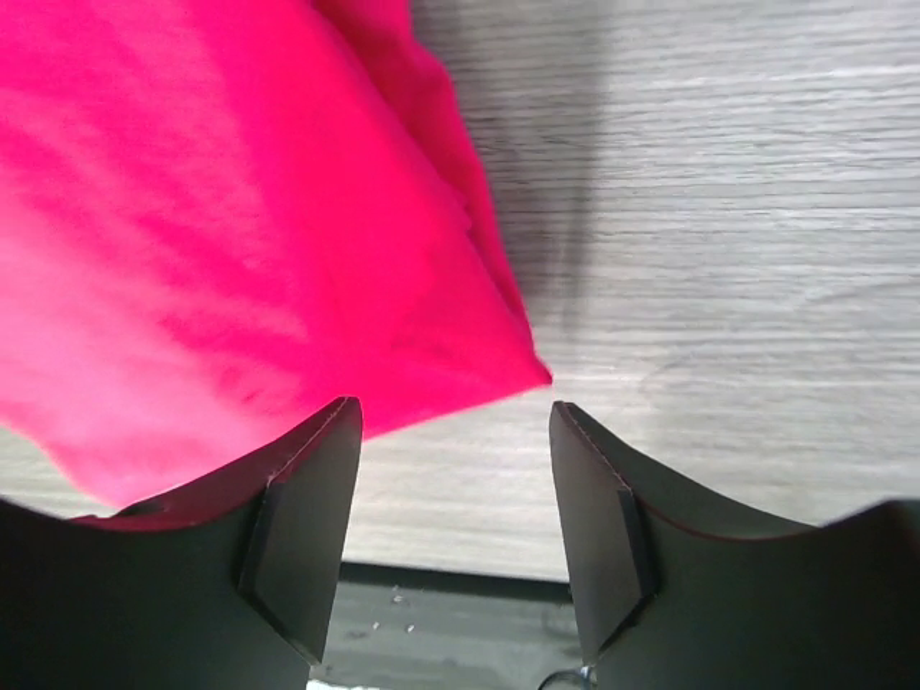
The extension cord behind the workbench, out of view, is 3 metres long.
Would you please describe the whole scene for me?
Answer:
A bright pinkish-red piece of cloth lies on a grey, wood-grained surface, filling much of the upper left. Two dark gripper fingers reach in from the bottom corners, and a darker area can be seen beyond the surface's edge at the bottom.
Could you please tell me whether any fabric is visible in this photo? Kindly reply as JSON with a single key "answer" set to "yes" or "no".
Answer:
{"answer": "yes"}
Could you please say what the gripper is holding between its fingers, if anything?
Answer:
It doesn't appear to be holding anything.
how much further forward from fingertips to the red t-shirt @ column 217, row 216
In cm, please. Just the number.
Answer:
3.5
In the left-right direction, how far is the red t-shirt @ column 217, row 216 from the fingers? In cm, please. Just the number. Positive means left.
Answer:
+6.0
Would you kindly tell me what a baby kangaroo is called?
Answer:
A joey
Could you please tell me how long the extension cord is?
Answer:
3 metres
